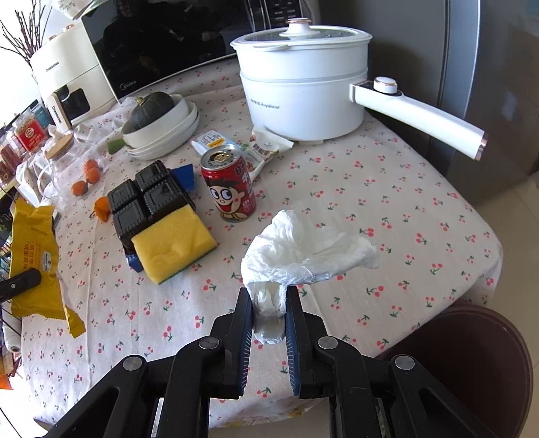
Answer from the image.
Q: Of the statements the crumpled white tissue is nearer or the yellow sponge is nearer, regarding closeness to the lens, which one holds?
A: the crumpled white tissue is nearer
Q: Using only one horizontal arrow key, which one, left or right, walks a crosshair from the crumpled white tissue onto the yellow sponge?
A: left
Q: Would pulling the yellow sponge to the right bring it closer to the centre of the photo?
A: yes
Q: Suppose the crumpled white tissue were placed in the yellow sponge's spot. Would it appear smaller in the camera image than it does now?
A: yes
